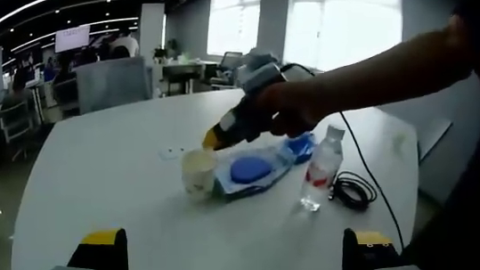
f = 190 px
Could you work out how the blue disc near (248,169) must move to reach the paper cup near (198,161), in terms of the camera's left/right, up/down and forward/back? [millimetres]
Left: 85 millimetres, up: 28 millimetres, back: 102 millimetres.
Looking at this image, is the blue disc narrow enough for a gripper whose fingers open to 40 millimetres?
No.
